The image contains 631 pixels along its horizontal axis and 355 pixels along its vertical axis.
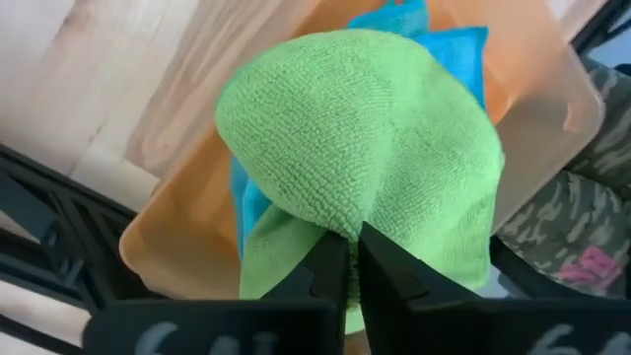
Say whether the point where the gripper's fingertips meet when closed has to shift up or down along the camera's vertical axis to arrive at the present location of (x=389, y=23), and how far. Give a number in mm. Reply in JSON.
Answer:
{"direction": "up", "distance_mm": 113}

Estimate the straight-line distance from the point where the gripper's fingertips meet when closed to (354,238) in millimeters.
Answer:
17

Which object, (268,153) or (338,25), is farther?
(338,25)

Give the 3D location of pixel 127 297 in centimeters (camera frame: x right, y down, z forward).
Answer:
(-10.1, 6.1, 16.7)

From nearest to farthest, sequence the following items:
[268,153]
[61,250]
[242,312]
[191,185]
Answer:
[242,312]
[268,153]
[61,250]
[191,185]

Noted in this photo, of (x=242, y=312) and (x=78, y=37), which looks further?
(x=78, y=37)

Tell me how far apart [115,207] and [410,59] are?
8.13 inches

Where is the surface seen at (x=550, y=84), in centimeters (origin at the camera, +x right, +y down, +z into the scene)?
(15.7, -6.5, 21.3)

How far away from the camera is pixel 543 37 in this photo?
0.192 meters

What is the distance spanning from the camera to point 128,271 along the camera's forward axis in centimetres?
17.5

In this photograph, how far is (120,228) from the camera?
7.94 inches

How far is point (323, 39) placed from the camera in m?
0.126

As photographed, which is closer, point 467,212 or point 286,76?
point 286,76

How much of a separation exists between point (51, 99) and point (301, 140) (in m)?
0.177

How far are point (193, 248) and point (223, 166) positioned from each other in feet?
0.209

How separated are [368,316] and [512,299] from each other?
0.055 m

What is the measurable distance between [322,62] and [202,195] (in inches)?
5.92

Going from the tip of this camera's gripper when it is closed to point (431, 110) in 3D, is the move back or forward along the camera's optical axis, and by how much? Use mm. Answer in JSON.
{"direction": "forward", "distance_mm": 45}

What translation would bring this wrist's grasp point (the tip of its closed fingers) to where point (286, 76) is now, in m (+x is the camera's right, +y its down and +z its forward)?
(-0.022, -0.057, 0.005)

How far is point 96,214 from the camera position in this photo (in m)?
0.199

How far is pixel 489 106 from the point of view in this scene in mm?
256

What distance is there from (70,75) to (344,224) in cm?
19.4

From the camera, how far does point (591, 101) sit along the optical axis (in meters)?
0.200

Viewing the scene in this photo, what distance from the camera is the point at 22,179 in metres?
0.185

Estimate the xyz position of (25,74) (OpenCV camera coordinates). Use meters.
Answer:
(-0.168, -0.061, 0.181)

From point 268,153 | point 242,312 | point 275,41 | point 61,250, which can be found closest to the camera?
point 242,312

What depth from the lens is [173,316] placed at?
0.114 feet
